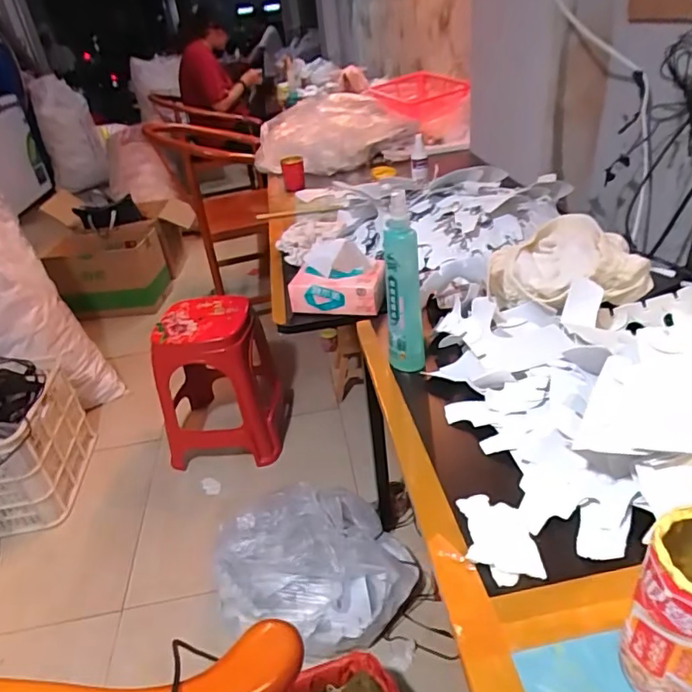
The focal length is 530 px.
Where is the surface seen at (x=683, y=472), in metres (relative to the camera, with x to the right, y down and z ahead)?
(0.255, 0.095, 0.399)

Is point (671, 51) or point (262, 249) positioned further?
point (262, 249)

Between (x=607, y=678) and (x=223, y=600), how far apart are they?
99.1cm

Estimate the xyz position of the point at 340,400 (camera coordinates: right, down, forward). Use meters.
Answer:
(-0.021, 0.195, 1.877)

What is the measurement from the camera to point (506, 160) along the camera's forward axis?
4.491 feet

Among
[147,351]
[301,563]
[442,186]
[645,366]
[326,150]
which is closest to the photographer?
[645,366]

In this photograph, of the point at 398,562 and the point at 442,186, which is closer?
the point at 442,186

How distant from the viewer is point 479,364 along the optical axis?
23.52 inches

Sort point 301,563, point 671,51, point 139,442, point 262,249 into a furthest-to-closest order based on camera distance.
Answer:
point 262,249 > point 139,442 > point 301,563 > point 671,51

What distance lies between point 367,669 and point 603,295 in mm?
753

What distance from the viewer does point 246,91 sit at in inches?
89.97

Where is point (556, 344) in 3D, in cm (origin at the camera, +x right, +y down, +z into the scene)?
(23.1, -0.2, 57.9)

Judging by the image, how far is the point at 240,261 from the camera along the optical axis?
2432mm

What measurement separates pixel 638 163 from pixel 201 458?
55.08 inches

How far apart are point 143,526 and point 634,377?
136.8 centimetres

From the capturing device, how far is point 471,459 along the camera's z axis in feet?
1.741

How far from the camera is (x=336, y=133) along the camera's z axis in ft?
4.315

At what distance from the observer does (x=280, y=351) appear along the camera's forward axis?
7.020ft

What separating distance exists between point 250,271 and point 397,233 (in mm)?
2003

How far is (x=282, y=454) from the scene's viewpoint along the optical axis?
5.510 ft

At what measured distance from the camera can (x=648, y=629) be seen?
0.311m

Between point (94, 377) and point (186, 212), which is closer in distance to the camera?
point (94, 377)

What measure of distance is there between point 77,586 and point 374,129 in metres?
1.335
